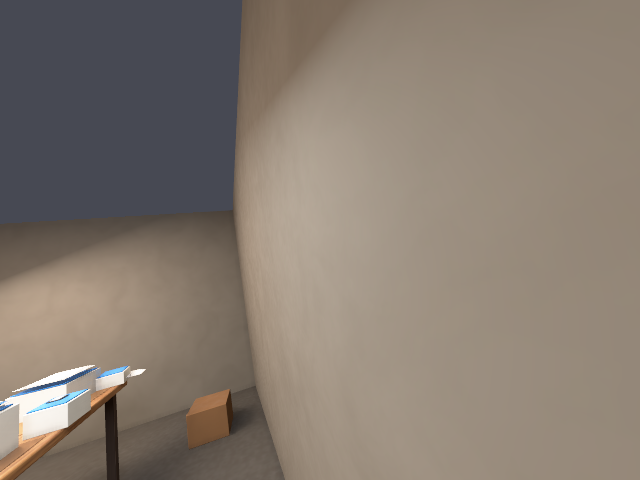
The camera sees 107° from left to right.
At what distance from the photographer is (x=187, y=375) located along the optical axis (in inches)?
120.87

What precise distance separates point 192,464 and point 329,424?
2119 mm

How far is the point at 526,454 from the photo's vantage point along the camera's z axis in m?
0.20

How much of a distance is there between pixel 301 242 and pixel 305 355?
1.285 ft

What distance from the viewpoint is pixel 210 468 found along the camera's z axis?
1834 mm

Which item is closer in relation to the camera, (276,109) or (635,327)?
(635,327)

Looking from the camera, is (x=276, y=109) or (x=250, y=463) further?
(x=250, y=463)

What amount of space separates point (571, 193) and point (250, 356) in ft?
12.53

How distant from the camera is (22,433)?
1.30m

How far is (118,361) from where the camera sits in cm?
286.3

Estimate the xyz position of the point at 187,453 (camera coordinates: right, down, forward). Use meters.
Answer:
(-1.165, 1.877, 2.078)

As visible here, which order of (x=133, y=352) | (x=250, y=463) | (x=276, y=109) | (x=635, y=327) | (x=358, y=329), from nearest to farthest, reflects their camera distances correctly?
(x=635, y=327) → (x=358, y=329) → (x=276, y=109) → (x=250, y=463) → (x=133, y=352)

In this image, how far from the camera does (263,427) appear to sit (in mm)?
2251

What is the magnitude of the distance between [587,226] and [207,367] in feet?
12.64

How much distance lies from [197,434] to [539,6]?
10.054ft

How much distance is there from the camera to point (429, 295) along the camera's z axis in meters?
0.28

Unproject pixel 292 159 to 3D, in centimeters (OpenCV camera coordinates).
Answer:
(-8.0, -23.5, 68.9)

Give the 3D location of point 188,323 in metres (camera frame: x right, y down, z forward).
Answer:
(-1.782, 1.132, 3.203)

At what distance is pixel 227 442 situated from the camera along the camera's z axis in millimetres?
2125

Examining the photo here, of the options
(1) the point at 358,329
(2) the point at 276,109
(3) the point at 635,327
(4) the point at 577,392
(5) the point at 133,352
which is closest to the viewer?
(3) the point at 635,327

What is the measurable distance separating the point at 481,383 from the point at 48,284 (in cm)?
425.7

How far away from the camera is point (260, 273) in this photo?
158.4 cm

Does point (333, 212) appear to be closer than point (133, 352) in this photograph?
Yes
